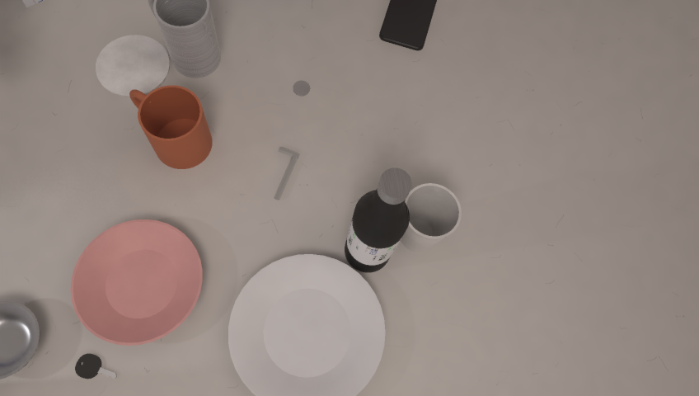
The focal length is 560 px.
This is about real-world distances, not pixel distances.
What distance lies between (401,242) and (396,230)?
0.160 metres

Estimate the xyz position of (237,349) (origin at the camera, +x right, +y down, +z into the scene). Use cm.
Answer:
(-13.0, 17.7, 65.8)

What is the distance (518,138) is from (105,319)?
0.594m

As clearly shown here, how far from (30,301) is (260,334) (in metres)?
0.277

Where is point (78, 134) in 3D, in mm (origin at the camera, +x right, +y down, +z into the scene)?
(-362, -84, 754)

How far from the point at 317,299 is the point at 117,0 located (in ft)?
1.751

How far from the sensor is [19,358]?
25.44 inches

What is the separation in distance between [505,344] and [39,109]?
2.252 ft

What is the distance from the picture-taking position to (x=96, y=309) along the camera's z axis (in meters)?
0.665

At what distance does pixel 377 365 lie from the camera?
2.175 ft

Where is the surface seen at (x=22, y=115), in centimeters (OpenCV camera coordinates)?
(-43.8, -11.0, 75.7)

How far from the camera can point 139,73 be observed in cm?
79.0

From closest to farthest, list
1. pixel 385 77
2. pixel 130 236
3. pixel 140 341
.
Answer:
pixel 140 341, pixel 130 236, pixel 385 77

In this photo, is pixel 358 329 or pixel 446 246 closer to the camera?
pixel 358 329

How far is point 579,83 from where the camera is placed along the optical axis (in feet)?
2.785

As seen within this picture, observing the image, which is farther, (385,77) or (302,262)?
(385,77)

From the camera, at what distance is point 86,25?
81.4 centimetres

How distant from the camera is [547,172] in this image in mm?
791

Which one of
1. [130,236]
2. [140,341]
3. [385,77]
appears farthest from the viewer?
[385,77]

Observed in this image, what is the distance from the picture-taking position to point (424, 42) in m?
0.843

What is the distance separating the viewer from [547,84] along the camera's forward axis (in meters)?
0.844

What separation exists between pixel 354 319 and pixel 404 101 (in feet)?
1.056
